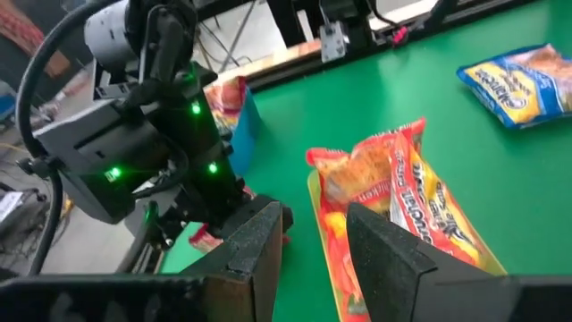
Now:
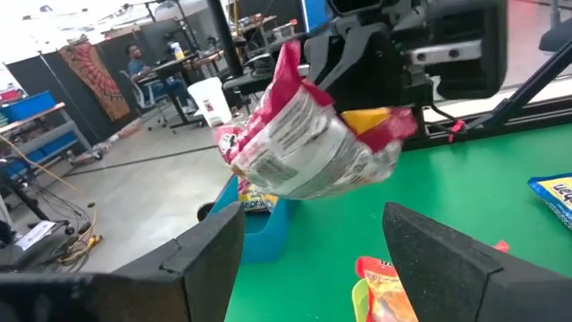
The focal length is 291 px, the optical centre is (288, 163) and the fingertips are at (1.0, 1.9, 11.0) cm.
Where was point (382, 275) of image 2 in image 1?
[328, 160]
